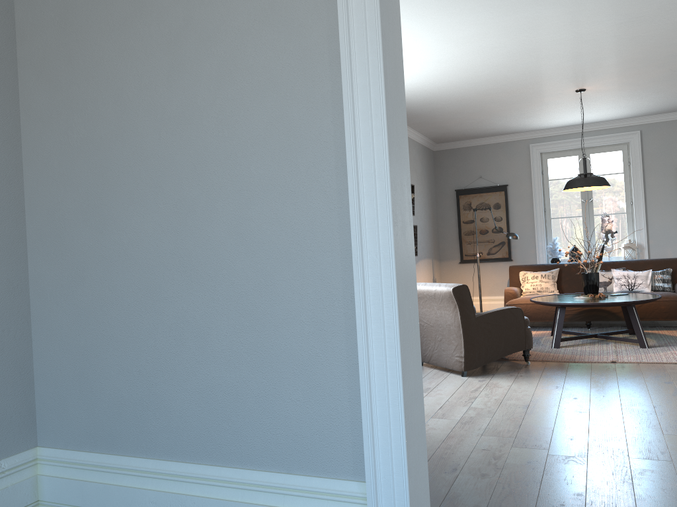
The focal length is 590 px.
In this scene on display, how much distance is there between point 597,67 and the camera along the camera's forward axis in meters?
5.56

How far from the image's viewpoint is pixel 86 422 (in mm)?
2403

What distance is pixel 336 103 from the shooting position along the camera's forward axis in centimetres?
193

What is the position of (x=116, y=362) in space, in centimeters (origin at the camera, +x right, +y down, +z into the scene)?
(-89, 45, 233)

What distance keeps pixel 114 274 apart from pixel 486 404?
278 centimetres

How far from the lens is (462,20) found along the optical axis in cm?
423

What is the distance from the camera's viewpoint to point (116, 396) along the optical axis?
2335 millimetres

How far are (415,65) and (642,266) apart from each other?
4325mm

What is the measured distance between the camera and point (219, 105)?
212 centimetres

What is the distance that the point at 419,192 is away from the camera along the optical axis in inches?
326

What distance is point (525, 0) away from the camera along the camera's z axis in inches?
155

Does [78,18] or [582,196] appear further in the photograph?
[582,196]

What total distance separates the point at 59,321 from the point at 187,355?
26.1 inches

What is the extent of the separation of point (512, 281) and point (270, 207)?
21.7 ft

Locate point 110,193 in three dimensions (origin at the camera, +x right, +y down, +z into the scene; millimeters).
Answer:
(-907, -223, 2334)

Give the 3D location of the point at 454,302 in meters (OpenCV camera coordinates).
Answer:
(0.99, 0.45, 4.99)

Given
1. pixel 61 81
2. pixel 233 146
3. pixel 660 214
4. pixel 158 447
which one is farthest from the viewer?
pixel 660 214

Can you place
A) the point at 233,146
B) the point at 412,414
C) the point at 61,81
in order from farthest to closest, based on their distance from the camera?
the point at 61,81 > the point at 233,146 > the point at 412,414

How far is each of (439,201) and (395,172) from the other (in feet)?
24.2

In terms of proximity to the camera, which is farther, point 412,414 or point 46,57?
point 46,57

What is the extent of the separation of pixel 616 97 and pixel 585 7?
303 cm

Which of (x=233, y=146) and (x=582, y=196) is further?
(x=582, y=196)

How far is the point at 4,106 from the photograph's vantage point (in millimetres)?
2471
